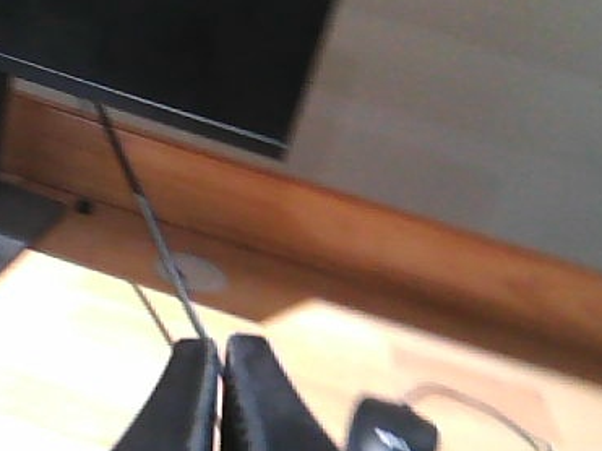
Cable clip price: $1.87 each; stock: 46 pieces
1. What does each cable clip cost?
$1.87 each
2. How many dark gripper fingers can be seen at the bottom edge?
There are two dark gripper fingers.
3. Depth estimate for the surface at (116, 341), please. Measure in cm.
57.4
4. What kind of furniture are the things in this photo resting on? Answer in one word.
Desk
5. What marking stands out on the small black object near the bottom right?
A blurry whitish marking
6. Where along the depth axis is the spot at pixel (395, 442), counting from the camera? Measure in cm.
51.5
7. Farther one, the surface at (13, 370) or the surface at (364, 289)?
surface at (364, 289)
